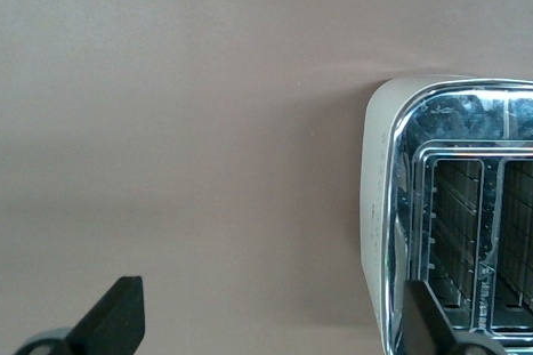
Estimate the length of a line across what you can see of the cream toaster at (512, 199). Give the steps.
Actual size ≈ 20.9 cm
Edge pixels: (506, 348), (518, 80)
Apparent size = √((518 - 506)² + (348 - 80)²) = 268 px
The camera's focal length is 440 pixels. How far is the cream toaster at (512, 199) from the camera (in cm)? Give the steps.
Distance from the camera = focal length · actual size / apparent size = 440 · 20.9 / 268 = 34.3 cm
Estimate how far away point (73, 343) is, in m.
0.113
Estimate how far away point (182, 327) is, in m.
0.536
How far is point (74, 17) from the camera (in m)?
0.485
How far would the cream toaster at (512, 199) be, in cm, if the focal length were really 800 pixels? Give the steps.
Distance from the camera = focal length · actual size / apparent size = 800 · 20.9 / 268 = 62.4 cm
